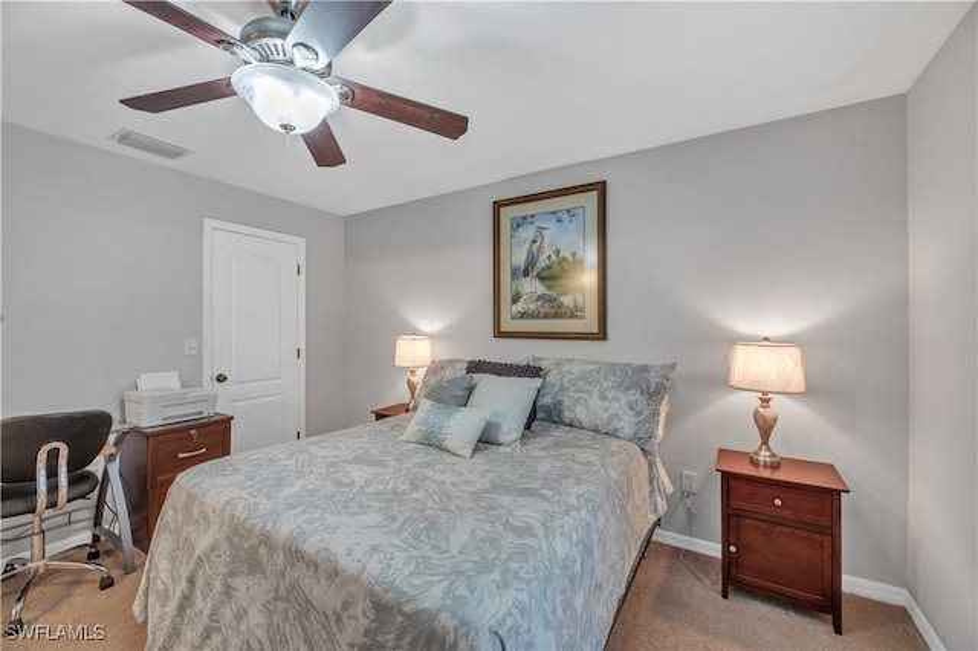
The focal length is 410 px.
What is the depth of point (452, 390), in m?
2.355
